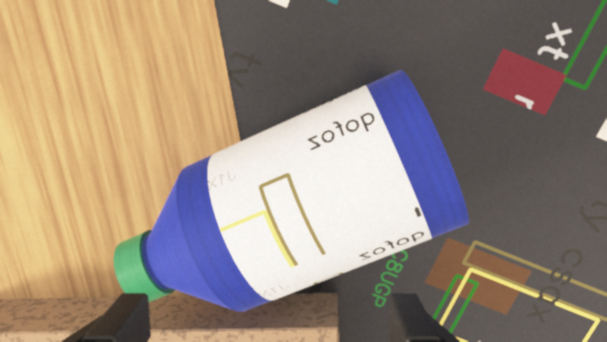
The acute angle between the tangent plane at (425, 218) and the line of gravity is 63 degrees.
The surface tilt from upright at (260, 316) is 0 degrees.
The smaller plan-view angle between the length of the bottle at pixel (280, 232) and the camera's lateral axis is 25 degrees.
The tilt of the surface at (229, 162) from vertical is 27 degrees.
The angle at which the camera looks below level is 75 degrees.
